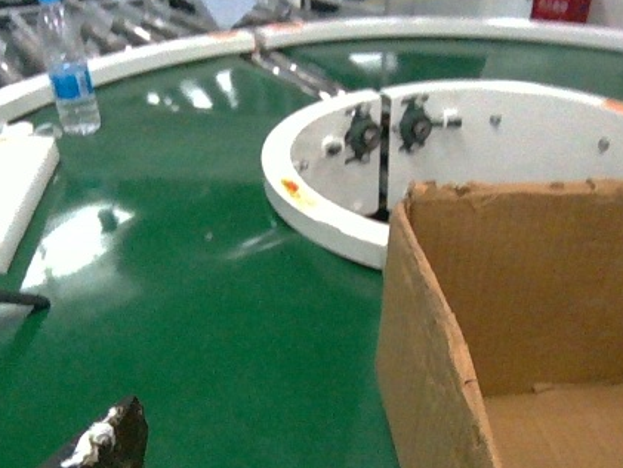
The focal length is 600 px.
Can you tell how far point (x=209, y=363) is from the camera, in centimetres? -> I'd say 54.3 cm.
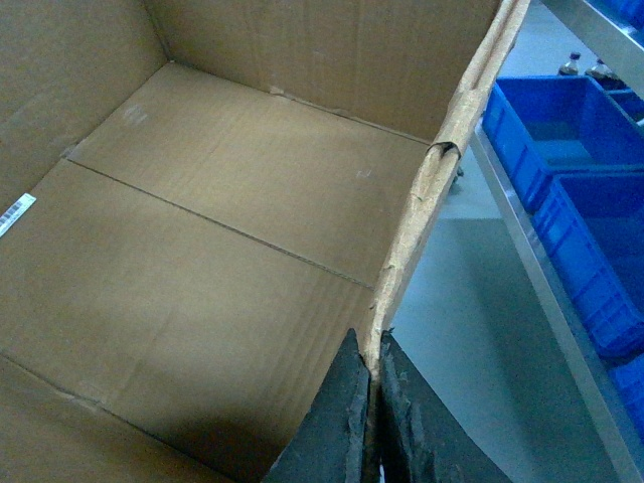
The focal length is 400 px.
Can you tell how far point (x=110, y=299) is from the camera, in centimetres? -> I'd say 28.6 cm.
